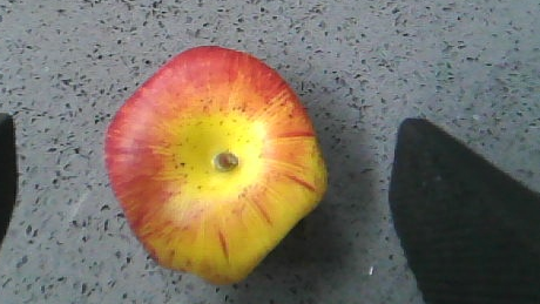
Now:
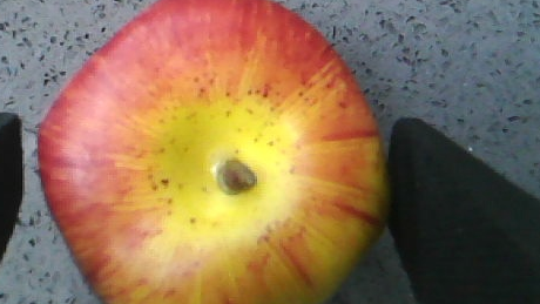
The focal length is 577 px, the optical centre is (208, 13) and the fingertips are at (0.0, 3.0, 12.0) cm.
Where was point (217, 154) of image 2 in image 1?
[215, 149]
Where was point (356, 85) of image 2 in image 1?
[301, 106]
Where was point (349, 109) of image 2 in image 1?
[294, 119]
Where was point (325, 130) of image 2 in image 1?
[280, 131]
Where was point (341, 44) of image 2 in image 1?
[307, 94]
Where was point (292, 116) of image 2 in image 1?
[260, 123]
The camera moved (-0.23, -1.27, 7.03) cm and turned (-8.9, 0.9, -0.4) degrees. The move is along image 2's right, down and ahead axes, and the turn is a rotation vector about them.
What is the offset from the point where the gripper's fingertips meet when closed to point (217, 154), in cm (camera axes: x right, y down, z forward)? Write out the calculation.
Match in image 1: (215, 149)
Lens distortion: small
Without the rotation = (215, 149) rotated by (8.9, -0.9, 0.4) degrees = (205, 57)
Shift in y = 57 - 154 = -97 px
Pixels from centre = 57 - 13 = 44 px
Depth = (focal length * move down - pixels from centre * move ahead) / shift = (577 * (-1.27) - 44 * 7.03) / (-97) = (-732.79 - 309.32) / (-97) = -1042.11 / (-97) = 10.7 cm
Right of the camera = (x - centre x) * depth / focal length = (217 - 208) * 10.7 / 577 = 0.2 cm
Down from the camera = (y - centre y) * depth / focal length = (154 - 13) * 10.7 / 577 = 2.6 cm
Offset = (right, down, depth) - fingertips = (0.2, 2.6, 10.7) - (0.0, 3.0, 12.0) = (0.2, -0.4, -1.3) cm
Between the fingers? yes
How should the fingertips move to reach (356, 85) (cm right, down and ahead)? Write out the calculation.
Match in image 1: (301, 106)
Lens distortion: small
Without the rotation = (301, 106) rotated by (8.9, -0.9, 0.4) degrees = (290, 16)
Shift in y = 16 - 85 = -69 px
Pixels from centre = 16 - 13 = 3 px
Depth = (focal length * move down - pixels from centre * move ahead) / shift = (577 * (-1.27) - 3 * 7.03) / (-69) = (-732.79 - 21.09) / (-69) = -753.88 / (-69) = 10.9 cm
Right of the camera = (x - centre x) * depth / focal length = (356 - 208) * 10.9 / 577 = 2.8 cm
Down from the camera = (y - centre y) * depth / focal length = (85 - 13) * 10.9 / 577 = 1.4 cm
Offset = (right, down, depth) - fingertips = (2.8, 1.4, 10.9) - (0.0, 3.0, 12.0) = (2.8, -1.6, -1.1) cm
Between the fingers? no
